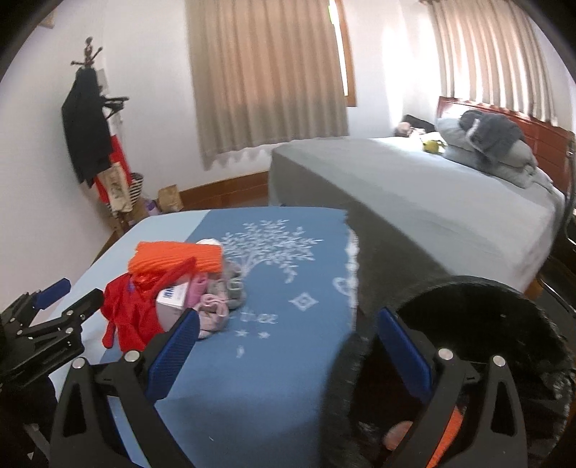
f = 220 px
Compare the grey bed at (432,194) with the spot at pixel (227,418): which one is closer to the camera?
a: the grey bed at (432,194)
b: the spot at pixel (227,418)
b: the spot at pixel (227,418)
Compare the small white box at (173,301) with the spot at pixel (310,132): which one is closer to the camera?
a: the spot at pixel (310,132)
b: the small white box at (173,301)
b: the small white box at (173,301)
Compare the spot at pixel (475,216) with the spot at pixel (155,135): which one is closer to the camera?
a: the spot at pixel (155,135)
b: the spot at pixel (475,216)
b: the spot at pixel (475,216)
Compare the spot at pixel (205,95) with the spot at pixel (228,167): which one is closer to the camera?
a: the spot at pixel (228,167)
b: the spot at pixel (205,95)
b: the spot at pixel (205,95)
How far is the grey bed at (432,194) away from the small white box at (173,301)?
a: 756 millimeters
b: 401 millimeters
a: 756 millimeters
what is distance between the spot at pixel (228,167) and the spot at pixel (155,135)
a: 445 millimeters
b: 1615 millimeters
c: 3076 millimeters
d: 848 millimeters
d: 848 millimeters
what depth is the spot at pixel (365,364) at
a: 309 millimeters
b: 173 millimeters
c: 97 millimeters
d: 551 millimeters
b: 173 millimeters
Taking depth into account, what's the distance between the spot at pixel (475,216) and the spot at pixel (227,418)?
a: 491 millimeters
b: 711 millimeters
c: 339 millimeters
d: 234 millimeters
b: 711 millimeters
